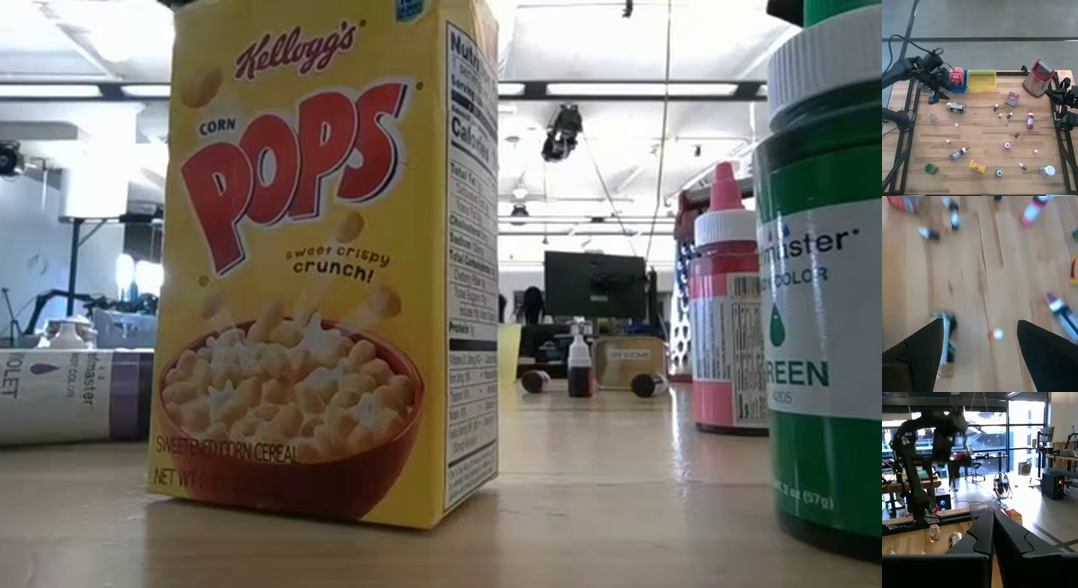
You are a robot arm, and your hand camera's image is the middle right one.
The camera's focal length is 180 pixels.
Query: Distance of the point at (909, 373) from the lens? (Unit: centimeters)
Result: 5.6
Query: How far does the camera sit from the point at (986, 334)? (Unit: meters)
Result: 0.366
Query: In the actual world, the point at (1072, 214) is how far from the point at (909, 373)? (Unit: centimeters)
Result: 58.9
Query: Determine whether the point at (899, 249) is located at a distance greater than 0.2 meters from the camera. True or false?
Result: true
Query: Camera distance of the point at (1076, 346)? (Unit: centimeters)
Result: 7.3
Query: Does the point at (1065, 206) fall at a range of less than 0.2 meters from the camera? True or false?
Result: false
